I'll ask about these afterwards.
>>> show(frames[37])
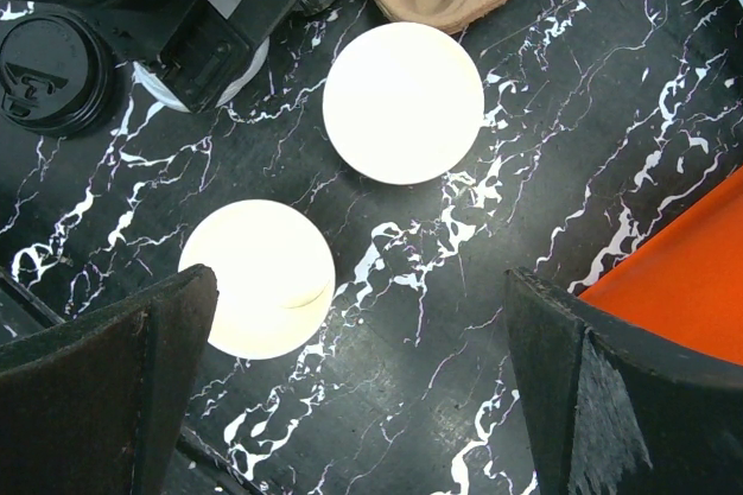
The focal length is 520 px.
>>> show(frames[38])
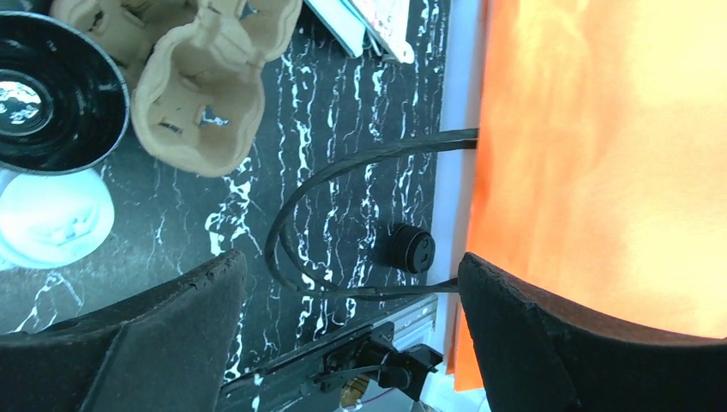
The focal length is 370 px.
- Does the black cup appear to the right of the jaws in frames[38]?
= No.
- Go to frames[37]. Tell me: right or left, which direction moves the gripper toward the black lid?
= left
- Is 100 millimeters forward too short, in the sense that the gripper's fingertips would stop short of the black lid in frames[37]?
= Yes.
